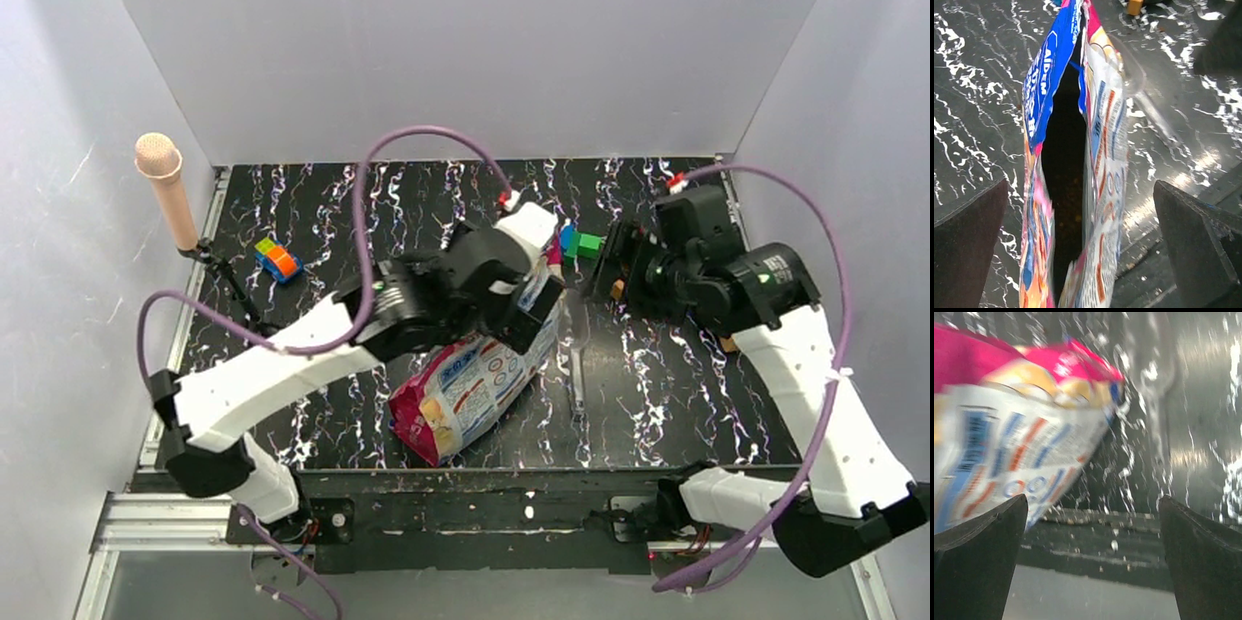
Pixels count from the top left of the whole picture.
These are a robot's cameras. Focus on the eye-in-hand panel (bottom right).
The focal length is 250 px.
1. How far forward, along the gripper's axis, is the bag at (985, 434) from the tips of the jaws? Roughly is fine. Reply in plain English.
Approx. 0.06 m.
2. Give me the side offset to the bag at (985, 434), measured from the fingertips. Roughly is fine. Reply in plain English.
It's 0.08 m left.
